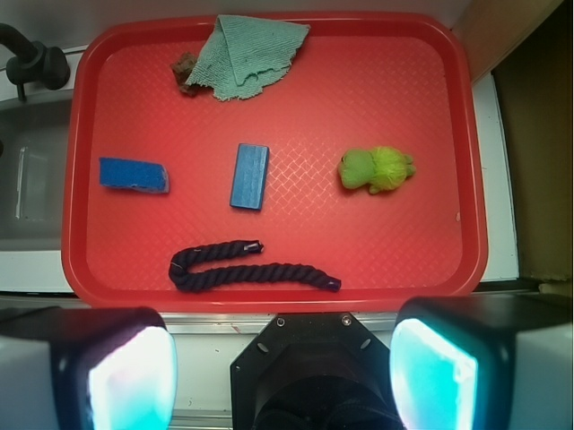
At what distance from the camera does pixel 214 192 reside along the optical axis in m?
0.298

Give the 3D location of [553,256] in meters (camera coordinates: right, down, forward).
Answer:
(0.258, 0.034, 0.247)

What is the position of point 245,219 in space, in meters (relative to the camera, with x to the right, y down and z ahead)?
(-0.027, 0.000, 0.294)

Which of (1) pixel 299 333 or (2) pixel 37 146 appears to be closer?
(1) pixel 299 333

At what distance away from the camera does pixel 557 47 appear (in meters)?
0.217

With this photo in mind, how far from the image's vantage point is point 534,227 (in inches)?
10.54

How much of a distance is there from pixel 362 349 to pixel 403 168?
0.168 m

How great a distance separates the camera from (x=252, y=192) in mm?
281

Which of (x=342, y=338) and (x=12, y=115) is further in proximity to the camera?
(x=12, y=115)

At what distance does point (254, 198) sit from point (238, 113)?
0.096m

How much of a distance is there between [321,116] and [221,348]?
0.837ft

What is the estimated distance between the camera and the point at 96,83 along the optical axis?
316 mm

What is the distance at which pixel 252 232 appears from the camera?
0.293 metres

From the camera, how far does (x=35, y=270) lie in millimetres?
306

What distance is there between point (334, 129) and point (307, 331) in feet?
0.654

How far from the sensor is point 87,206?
0.302 metres

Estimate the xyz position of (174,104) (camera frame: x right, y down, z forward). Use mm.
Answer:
(-105, -122, 310)

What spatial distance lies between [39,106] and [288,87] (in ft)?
0.960

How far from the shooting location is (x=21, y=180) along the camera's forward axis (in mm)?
320

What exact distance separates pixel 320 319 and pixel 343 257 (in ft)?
0.206
